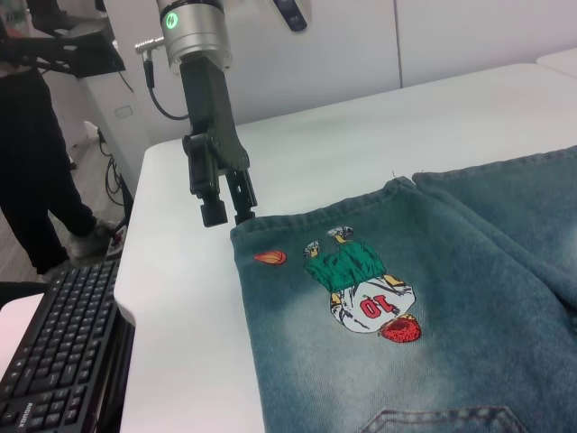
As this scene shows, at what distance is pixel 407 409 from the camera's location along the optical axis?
313mm

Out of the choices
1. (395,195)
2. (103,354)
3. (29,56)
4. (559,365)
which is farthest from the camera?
(29,56)

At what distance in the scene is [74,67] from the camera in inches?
67.65

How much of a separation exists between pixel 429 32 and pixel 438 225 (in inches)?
18.06

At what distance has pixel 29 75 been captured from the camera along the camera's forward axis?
5.767 ft

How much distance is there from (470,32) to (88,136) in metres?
2.807

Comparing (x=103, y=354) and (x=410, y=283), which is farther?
(x=103, y=354)

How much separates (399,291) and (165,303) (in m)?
0.189

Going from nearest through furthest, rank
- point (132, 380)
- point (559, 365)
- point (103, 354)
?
point (559, 365), point (132, 380), point (103, 354)

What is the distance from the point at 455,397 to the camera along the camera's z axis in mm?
315

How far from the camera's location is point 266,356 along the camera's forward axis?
1.199ft

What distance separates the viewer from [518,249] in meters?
0.381

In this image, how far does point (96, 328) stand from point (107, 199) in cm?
182.5

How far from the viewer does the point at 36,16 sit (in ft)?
6.259

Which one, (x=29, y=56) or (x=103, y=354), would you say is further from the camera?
(x=29, y=56)

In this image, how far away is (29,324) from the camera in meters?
0.768

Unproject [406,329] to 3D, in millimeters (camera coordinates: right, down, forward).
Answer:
(75, 75, 366)

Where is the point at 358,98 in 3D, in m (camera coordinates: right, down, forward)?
(0.096, -0.180, 0.825)

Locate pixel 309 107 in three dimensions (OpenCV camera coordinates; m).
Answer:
(0.023, -0.167, 0.826)

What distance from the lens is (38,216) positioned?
1.951 meters

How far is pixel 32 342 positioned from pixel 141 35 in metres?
0.440

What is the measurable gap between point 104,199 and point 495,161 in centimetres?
217.7
